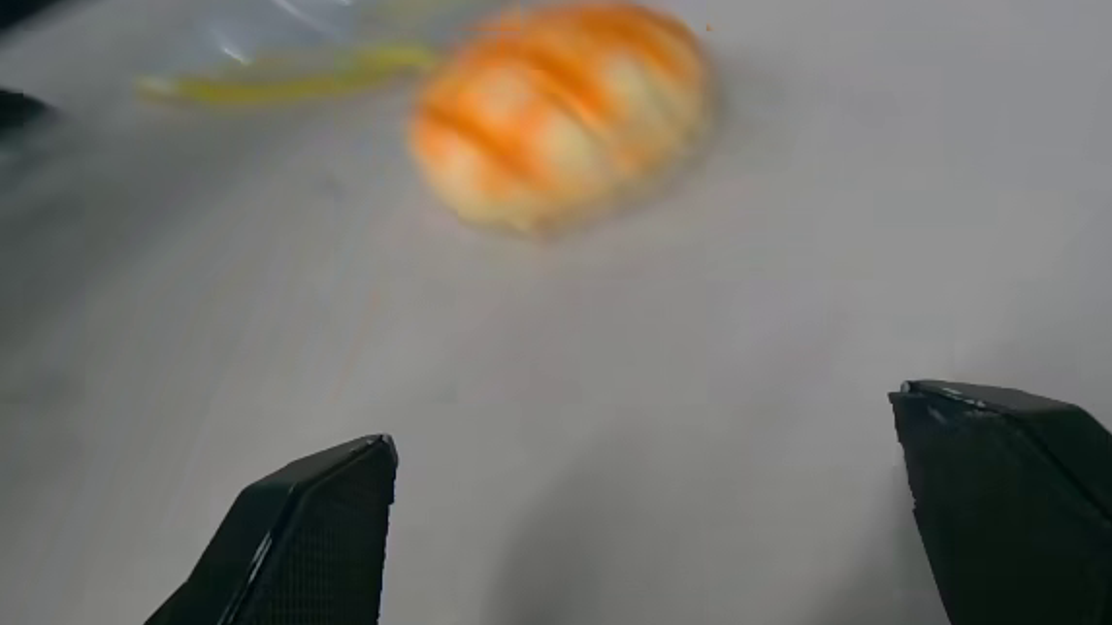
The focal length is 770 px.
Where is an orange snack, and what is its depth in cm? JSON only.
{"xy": [571, 99], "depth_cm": 20.6}
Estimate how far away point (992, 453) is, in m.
0.08
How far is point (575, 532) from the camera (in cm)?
14.0
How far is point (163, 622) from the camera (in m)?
0.06
